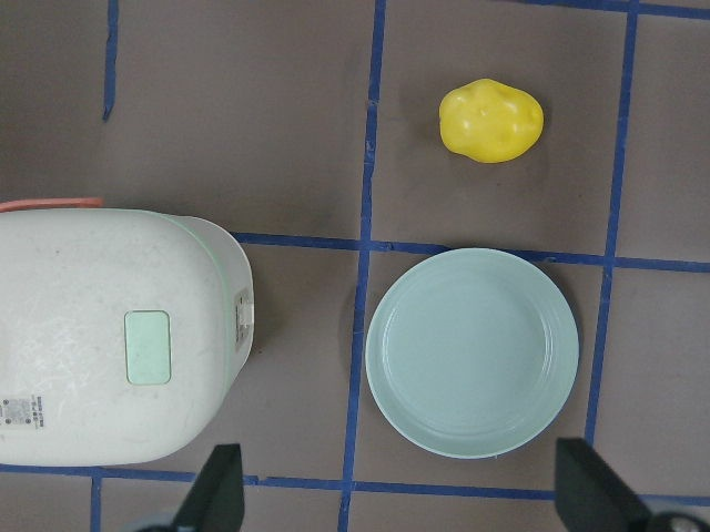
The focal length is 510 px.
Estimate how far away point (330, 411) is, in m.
0.507
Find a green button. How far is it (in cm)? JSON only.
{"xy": [146, 326], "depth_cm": 30.7}
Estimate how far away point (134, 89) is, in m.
0.477
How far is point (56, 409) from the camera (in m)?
0.308
